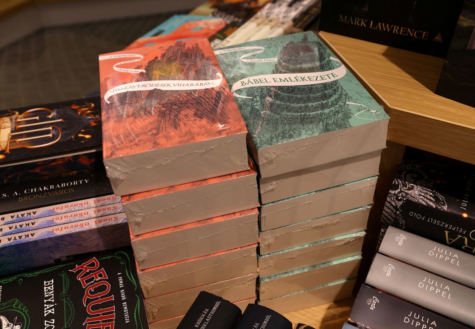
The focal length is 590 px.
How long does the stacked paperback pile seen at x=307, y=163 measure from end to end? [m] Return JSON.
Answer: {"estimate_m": 0.285}
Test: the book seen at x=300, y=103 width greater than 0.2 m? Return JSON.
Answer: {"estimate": false}
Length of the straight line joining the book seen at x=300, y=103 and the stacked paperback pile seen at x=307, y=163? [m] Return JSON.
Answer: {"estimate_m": 0.064}
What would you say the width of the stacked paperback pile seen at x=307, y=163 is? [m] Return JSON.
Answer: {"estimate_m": 0.128}
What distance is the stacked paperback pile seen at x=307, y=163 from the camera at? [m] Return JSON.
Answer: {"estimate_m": 0.575}
